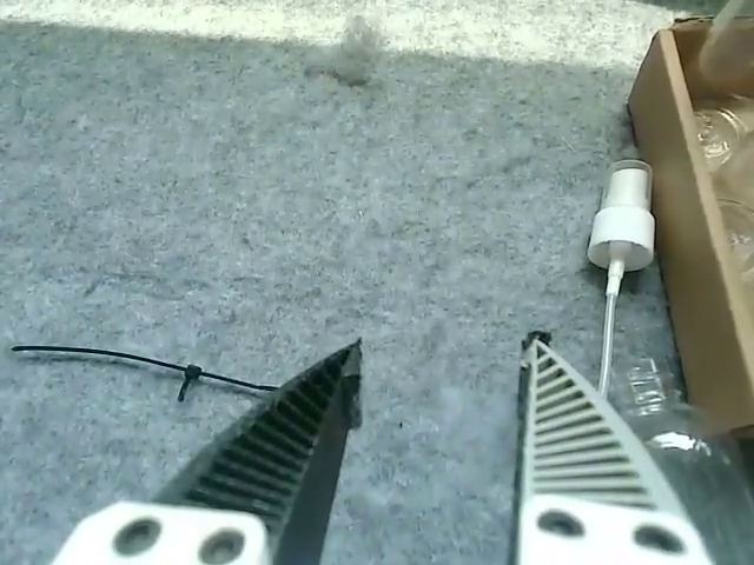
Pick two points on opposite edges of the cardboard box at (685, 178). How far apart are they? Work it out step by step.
Actual size ≈ 15.0 cm
Edge pixels: (665, 30), (721, 429)
Apparent size = √((721 - 665)² + (429 - 30)²) = 403 px
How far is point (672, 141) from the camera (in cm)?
19.8
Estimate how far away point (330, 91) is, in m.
0.258
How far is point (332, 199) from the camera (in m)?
0.234
